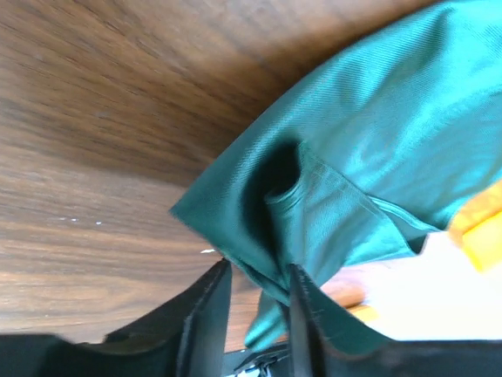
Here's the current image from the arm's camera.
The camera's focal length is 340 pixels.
**What's the lateral misalignment of the green cloth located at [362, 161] relative to the jaws?**
right 2 in

